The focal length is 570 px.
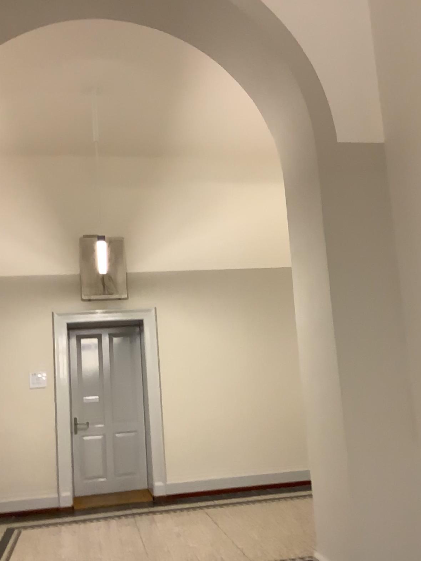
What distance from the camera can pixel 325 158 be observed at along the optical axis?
152 inches

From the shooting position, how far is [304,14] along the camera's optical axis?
4.06 metres

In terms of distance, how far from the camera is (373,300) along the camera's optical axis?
376 centimetres

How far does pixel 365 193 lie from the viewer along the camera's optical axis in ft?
12.8

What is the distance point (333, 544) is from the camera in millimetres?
3823

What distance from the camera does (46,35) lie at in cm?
480

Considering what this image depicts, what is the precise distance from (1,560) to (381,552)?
3.20 metres

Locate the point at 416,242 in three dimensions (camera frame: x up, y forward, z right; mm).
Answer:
(241, 3651, 1294)

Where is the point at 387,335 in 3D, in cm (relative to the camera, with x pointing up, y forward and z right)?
(-36, 374, 115)

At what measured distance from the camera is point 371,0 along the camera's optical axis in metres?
4.11

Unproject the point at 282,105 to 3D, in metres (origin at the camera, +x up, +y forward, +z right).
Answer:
(1.26, 4.21, 0.52)

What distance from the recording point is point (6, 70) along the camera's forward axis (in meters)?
4.88

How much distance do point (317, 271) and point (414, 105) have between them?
1176mm

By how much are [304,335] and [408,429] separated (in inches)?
35.3

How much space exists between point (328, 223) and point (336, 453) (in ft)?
5.03

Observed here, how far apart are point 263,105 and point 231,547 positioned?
12.0 feet

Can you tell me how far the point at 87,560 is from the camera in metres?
4.77
